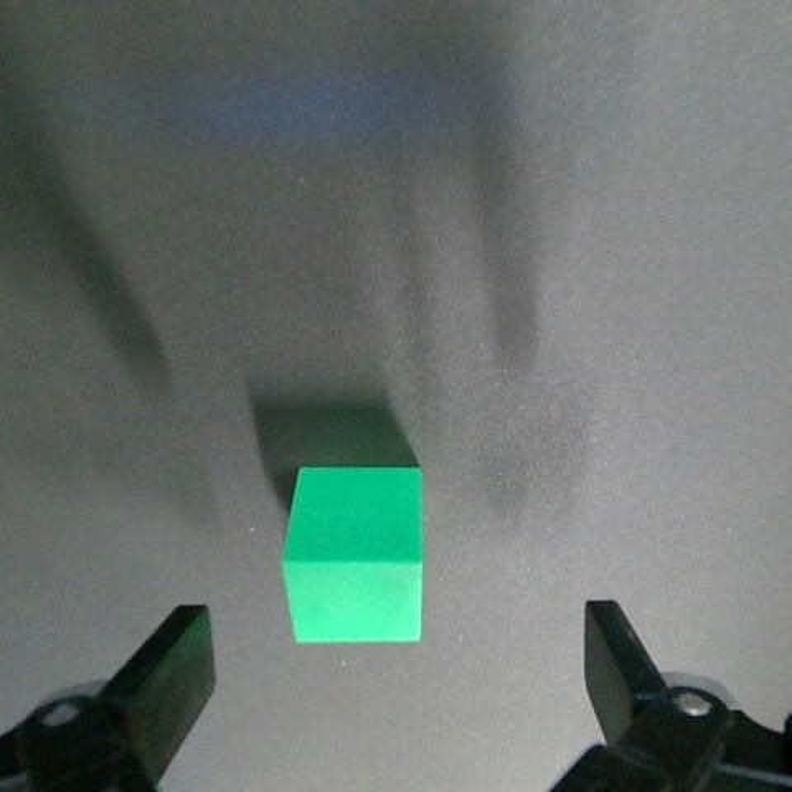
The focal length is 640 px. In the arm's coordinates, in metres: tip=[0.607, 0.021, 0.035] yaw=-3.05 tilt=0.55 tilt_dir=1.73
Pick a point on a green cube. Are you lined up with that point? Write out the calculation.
Green cube: pixel (353, 561)
Going straight down, the gripper lands at: (400, 620)
Offset right in the image ~ -0.010 m
Offset up in the image ~ 0.022 m
Image right, in the arm's axes = (cos(yaw), sin(yaw)) = (cos(-3.05), sin(-3.05)) = (-0.996, -0.091)
Image up, in the arm's axes = (-sin(yaw), cos(yaw)) = (0.091, -0.996)
Move = offset right * image right + offset up * image up = -0.010 * (-0.996, -0.091) + 0.022 * (0.091, -0.996) = (0.012, -0.021) m
Goal = tip + move = (0.607, 0.021) + (0.012, -0.021) = (0.619, 0.000) m
Length of the move = sqrt(0.012**2 + (-0.021)**2) = 0.024 m
Lined up (within 0.02 m)? 0.024 >= 0.02, so no
